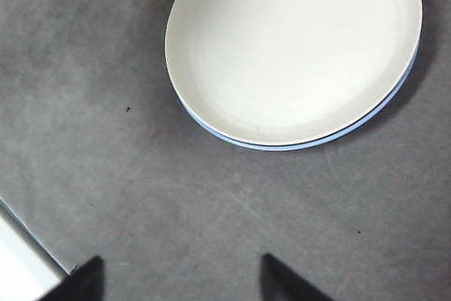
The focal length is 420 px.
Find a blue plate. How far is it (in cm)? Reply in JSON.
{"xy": [299, 144], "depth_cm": 32.4}
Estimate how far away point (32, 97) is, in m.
0.458
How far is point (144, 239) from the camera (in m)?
0.365
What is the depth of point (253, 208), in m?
0.340
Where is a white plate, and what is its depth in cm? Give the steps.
Location: (294, 37)
Edges: (165, 47), (417, 47)
Span in pixels = 417 − 165 = 252 px
True span ≈ 19.8 cm
Distance from the camera = focal length × true span ÷ span in pixels = 420 × 19.8 ÷ 252 = 33.0 cm
